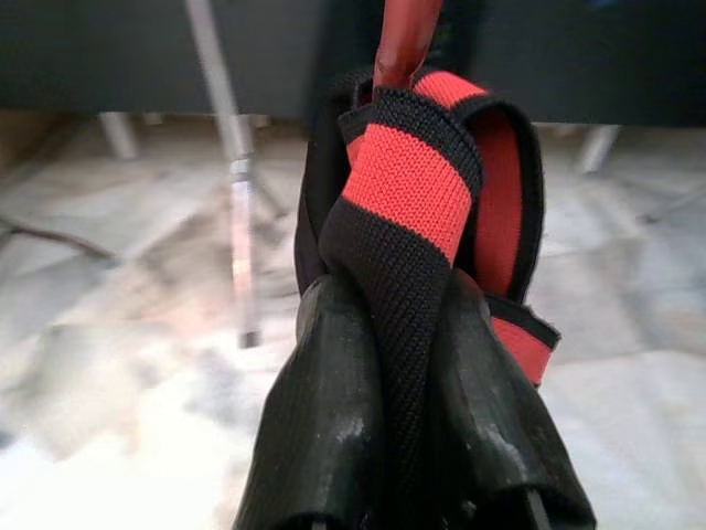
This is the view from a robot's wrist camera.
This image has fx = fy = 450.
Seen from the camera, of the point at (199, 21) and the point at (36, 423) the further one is the point at (36, 423).
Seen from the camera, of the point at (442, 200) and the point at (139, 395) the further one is the point at (139, 395).
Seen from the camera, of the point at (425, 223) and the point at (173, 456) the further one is the point at (173, 456).
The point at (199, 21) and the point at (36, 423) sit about thirty inches from each other.
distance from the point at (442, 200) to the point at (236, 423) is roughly thirty-three inches
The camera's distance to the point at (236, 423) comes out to thirty-two inches.
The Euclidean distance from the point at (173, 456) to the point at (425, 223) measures thirty-four inches.
